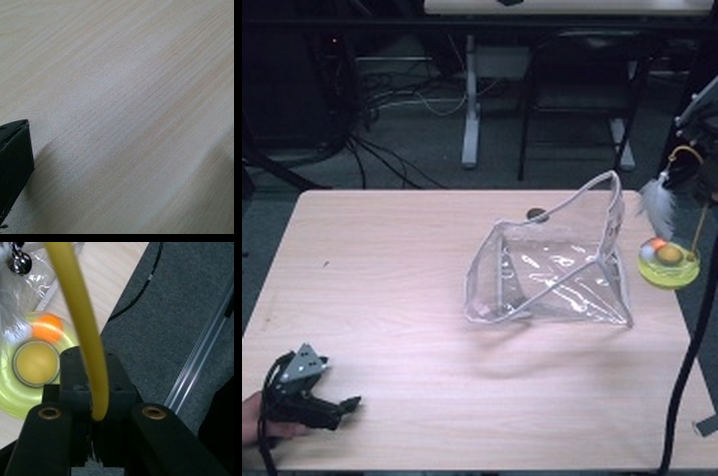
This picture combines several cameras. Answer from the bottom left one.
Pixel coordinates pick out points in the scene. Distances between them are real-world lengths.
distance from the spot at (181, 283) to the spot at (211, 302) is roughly 18cm
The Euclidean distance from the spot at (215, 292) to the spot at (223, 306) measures 8cm.
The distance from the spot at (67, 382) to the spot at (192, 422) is 134cm.
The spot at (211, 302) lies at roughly 135cm from the camera.
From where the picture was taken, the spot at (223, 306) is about 138cm away.
